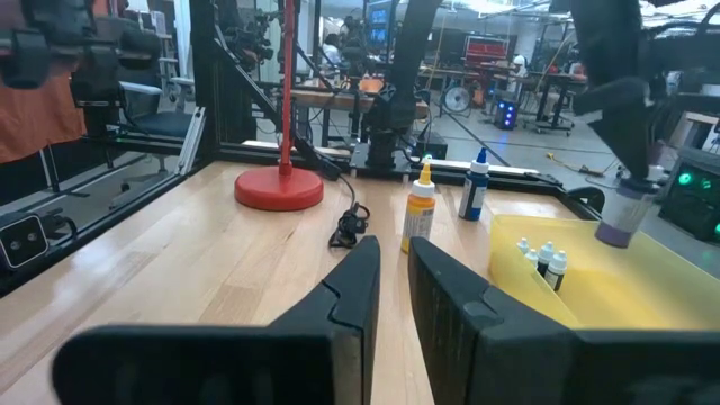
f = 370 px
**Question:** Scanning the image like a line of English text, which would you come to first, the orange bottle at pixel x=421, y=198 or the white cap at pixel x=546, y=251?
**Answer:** The orange bottle

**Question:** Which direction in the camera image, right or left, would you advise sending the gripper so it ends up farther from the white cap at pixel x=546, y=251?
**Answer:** Left

